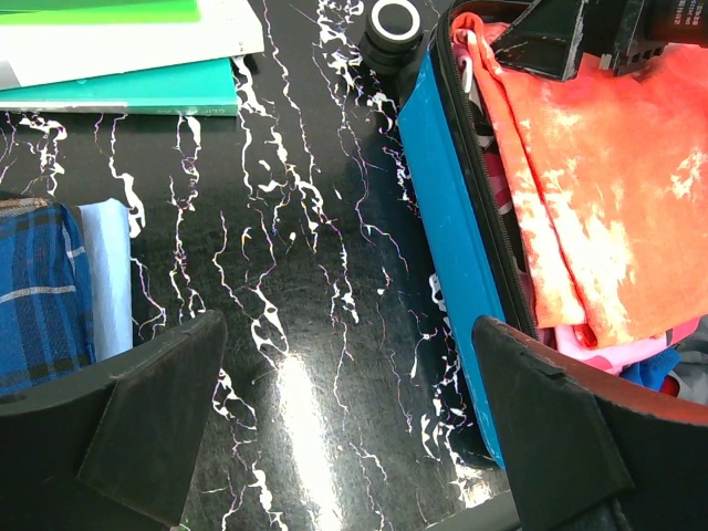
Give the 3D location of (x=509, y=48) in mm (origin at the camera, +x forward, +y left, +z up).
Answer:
(319, -115, 166)

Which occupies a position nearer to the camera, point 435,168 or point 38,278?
point 38,278

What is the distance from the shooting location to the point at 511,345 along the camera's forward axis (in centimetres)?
11.8

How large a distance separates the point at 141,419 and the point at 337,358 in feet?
0.882

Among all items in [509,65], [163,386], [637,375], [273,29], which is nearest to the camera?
[163,386]

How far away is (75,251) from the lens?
0.241 meters

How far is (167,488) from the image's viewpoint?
105mm

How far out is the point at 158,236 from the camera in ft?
1.088

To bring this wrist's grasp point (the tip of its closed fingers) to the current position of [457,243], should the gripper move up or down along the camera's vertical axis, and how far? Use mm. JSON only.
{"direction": "up", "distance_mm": 40}

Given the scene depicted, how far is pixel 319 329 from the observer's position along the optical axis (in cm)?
35.6

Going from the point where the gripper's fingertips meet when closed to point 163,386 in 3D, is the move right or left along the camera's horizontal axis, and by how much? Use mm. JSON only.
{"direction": "left", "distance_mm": 44}

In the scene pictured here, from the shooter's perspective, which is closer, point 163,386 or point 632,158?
point 163,386

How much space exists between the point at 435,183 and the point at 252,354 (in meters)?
0.203

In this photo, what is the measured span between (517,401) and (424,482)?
0.280 m

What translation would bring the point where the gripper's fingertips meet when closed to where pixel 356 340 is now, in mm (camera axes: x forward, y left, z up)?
(215, -3, -40)

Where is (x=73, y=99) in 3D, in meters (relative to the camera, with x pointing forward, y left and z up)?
(0.318, 0.210, 0.127)

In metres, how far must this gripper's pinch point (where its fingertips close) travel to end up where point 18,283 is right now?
0.180

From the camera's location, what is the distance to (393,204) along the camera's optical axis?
40.7 centimetres

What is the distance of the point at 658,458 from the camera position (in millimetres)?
61

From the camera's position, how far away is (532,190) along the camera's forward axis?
0.971 ft

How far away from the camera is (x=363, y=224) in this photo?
39.2 centimetres

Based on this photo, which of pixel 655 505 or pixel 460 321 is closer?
pixel 655 505

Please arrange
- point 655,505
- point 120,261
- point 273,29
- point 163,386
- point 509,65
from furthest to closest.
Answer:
point 273,29, point 509,65, point 120,261, point 163,386, point 655,505

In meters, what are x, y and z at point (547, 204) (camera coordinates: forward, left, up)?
(0.296, -0.132, 0.045)

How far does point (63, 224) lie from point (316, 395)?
0.210m

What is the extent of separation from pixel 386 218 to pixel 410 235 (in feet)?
0.092
